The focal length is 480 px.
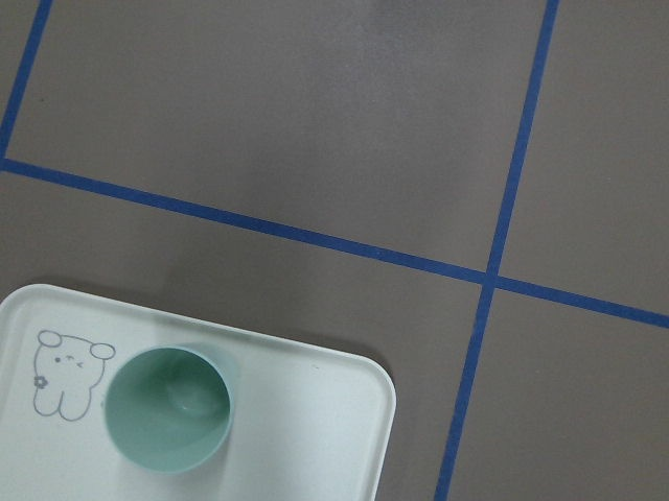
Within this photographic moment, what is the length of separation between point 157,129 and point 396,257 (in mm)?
215

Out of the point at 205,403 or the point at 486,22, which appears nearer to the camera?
the point at 205,403

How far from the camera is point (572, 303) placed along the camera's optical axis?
386mm

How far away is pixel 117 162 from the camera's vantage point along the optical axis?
1.242ft

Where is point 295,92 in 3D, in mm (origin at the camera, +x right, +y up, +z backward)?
(-32, 126, -387)

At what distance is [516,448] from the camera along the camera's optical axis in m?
0.38

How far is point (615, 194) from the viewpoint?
1.284ft

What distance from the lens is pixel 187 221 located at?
14.89 inches

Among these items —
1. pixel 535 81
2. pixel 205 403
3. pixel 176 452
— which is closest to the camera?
pixel 176 452

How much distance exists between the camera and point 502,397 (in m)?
0.38

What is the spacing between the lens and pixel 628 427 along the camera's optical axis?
381 mm

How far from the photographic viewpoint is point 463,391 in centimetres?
37.9

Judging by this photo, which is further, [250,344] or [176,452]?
[250,344]

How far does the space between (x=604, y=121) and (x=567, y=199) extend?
0.07m

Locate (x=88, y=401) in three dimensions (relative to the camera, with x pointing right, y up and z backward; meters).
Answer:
(-0.187, -0.116, -0.365)

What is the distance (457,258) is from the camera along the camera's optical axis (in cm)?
38.4

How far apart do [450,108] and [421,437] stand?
10.38 inches

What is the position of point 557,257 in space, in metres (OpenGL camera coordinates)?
(0.179, -0.007, -0.387)

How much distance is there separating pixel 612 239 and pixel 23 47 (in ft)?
1.63

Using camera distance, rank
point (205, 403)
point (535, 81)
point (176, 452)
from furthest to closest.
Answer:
point (535, 81)
point (205, 403)
point (176, 452)

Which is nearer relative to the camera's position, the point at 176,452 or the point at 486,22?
the point at 176,452

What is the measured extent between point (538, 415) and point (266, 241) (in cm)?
25.5

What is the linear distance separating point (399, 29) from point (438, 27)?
3.2cm
